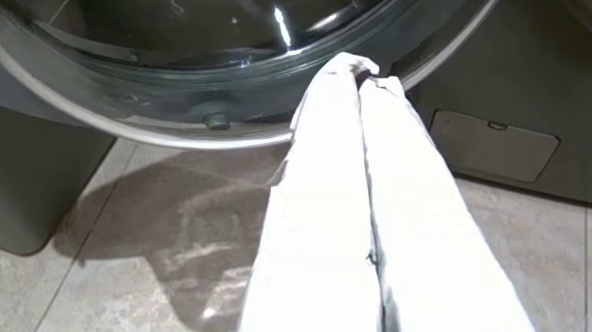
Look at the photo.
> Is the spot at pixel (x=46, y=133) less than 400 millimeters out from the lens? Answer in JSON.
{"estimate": false}
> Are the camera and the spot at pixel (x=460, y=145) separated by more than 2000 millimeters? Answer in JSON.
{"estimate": false}
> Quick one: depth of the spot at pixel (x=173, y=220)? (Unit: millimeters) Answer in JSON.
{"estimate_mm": 892}
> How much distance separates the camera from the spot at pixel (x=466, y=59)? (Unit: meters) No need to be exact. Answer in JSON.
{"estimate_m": 0.72}
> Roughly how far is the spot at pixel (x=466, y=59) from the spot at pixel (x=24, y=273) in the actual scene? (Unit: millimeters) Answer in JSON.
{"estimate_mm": 646}
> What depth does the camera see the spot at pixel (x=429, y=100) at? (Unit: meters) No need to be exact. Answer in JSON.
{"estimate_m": 0.80}
